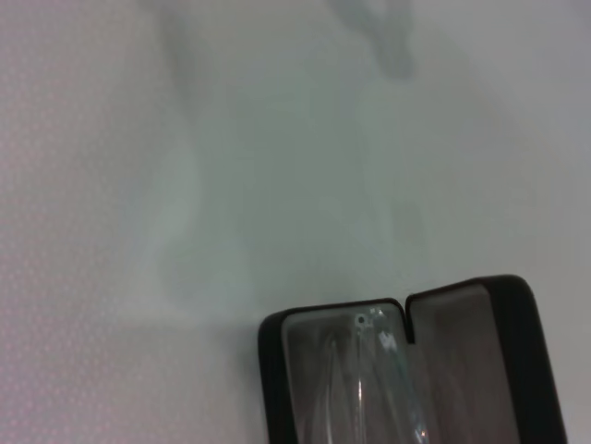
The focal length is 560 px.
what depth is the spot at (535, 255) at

It's roughly 0.333 metres from the lens.

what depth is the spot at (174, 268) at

It's roughly 0.181 metres from the lens.

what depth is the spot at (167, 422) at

It's roughly 0.170 metres from the lens.

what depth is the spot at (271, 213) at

It's roughly 0.211 metres from the lens.

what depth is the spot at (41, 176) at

It's roughly 0.161 metres from the lens.

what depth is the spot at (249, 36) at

It's roughly 0.224 metres from the lens.

